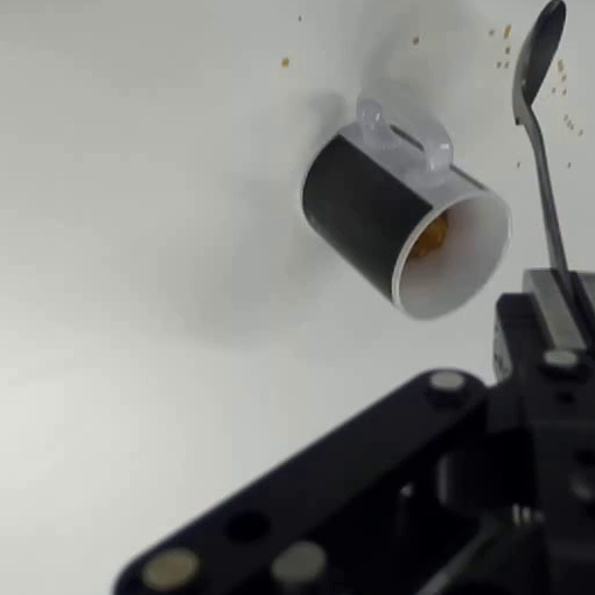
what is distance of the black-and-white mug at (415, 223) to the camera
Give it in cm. 42.2 centimetres
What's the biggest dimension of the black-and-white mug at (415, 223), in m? 0.126 metres
